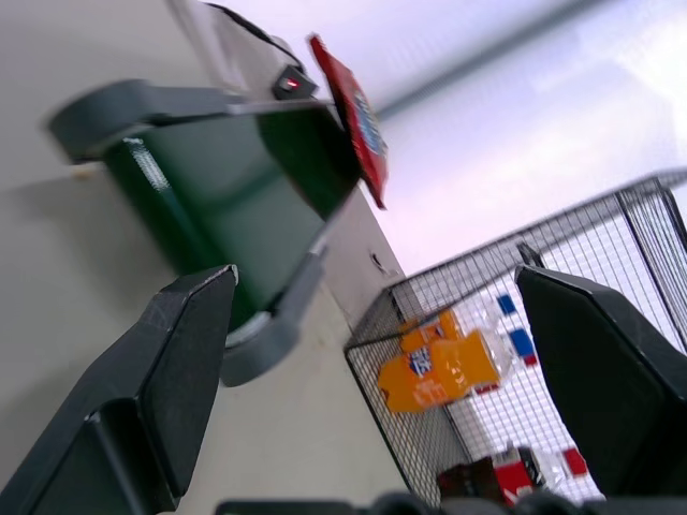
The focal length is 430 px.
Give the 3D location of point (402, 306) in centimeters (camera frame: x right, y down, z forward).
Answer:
(8.4, 6.8, 60.8)

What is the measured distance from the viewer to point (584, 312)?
7.8 centimetres

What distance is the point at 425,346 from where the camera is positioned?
1.469 feet

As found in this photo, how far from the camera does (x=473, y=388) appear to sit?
430 millimetres

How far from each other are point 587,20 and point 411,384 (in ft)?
2.613

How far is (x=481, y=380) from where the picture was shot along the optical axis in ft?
1.380

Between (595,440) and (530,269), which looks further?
(530,269)

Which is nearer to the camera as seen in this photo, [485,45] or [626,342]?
[626,342]

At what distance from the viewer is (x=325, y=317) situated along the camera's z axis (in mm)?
399

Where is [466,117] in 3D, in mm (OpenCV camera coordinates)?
(259, -300, 889)

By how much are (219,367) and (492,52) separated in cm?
94.6

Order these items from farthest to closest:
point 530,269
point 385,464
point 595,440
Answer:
point 385,464
point 530,269
point 595,440

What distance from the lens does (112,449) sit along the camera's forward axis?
0.191 ft

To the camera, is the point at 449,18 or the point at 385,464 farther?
the point at 449,18

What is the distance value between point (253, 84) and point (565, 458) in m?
0.536

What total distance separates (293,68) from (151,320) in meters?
0.490

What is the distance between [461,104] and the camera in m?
0.889

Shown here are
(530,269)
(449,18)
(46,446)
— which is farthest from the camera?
(449,18)

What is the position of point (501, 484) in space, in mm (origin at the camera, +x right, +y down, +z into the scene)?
(172, 246, 456)

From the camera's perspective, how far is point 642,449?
6.4 cm

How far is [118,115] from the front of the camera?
0.455 ft

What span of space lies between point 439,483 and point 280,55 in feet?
1.947

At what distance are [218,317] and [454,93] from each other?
2.996ft
